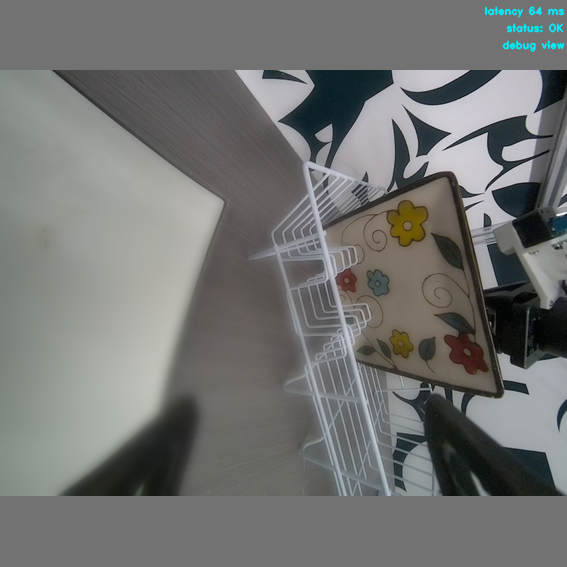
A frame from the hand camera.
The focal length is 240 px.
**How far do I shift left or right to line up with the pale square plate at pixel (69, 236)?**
left: 5.8 inches

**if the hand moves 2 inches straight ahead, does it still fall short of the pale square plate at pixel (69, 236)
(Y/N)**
Y

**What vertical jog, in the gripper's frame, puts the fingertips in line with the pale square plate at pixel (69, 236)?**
up: 1.6 inches

